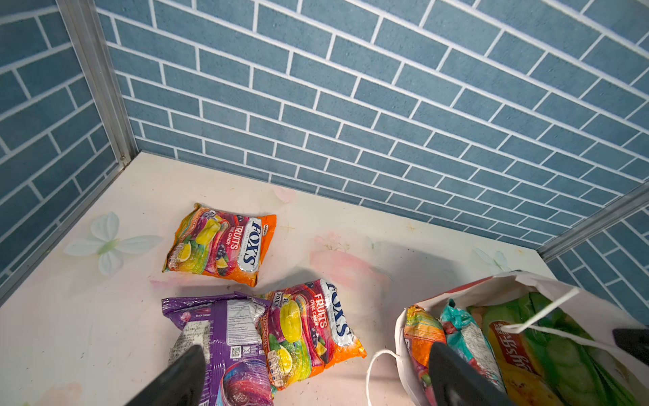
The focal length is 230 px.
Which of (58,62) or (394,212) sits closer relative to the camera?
(58,62)

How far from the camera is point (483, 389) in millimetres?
61

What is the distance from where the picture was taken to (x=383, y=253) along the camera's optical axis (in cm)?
51.1

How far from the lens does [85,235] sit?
35.2 cm

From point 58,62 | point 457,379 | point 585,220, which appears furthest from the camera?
point 585,220

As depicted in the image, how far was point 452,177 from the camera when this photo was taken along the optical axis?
0.555 meters

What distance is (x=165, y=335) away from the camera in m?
0.304

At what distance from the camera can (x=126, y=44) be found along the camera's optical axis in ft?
1.257

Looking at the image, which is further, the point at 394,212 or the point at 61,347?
the point at 394,212

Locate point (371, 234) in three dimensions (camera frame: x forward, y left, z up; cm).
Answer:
(53.7, -13.2, -2.9)

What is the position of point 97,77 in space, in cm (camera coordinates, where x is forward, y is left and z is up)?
(39.6, 37.9, 23.6)

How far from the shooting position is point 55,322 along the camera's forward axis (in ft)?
0.917

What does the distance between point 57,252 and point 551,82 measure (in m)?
0.847

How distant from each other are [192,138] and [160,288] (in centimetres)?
31.2

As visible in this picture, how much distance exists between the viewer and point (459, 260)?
0.571 metres

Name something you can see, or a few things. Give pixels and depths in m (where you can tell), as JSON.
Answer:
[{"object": "corner posts", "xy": [94, 70], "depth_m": 0.388}, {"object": "purple packet", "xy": [224, 334]}]

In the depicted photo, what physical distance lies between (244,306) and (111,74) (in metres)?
0.456
